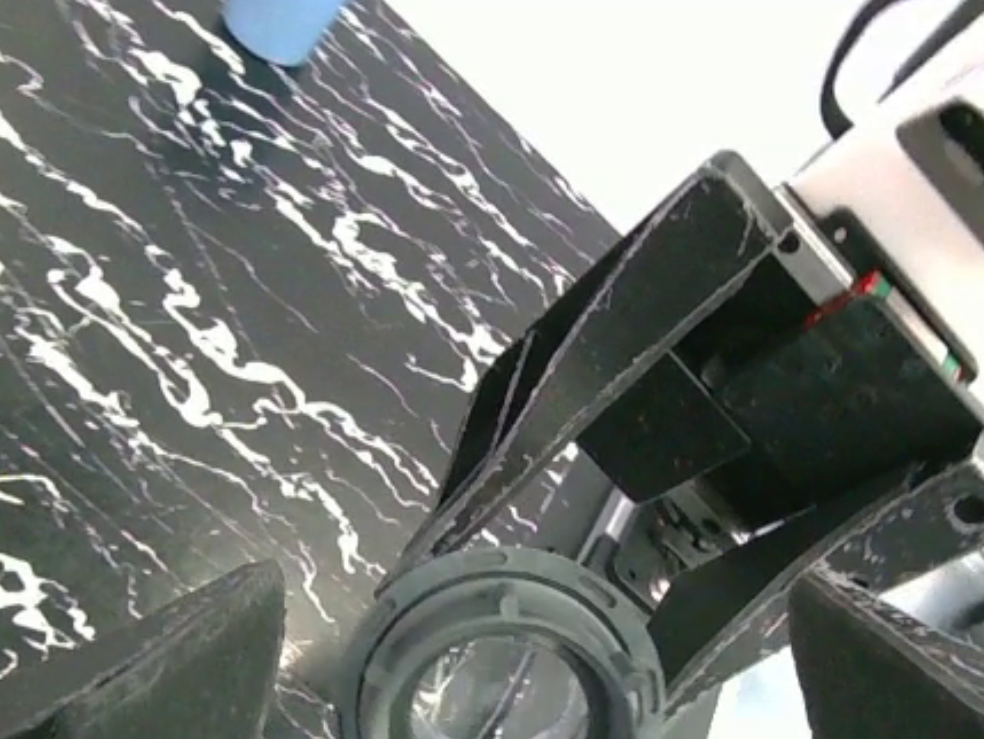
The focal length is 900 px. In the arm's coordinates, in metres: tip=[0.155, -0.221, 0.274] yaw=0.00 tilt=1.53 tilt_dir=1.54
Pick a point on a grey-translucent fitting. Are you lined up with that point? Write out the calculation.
Grey-translucent fitting: at (457, 639)
Spot straight below the gripper: (419, 667)
Gap right in the picture ≈ 0.005 m
Gap up in the picture ≈ 0.005 m
Picture right, in the arm's axes = (cos(yaw), sin(yaw)) = (cos(0.00), sin(0.00)) = (1.000, 0.000)
Picture up, in the arm's axes = (-sin(yaw), cos(yaw)) = (0.000, 1.000)
Move = gap right × picture right + gap up × picture up = 0.005 × (1.000, 0.000) + 0.005 × (0.000, 1.000) = (0.005, 0.005) m
Target = tip + move = (0.155, -0.221) + (0.005, 0.005) = (0.160, -0.216) m
Distance to move = √(0.005² + 0.005²) = 0.007 m
Lined up (within 0.02 m)? 0.007 < 0.02, so yes
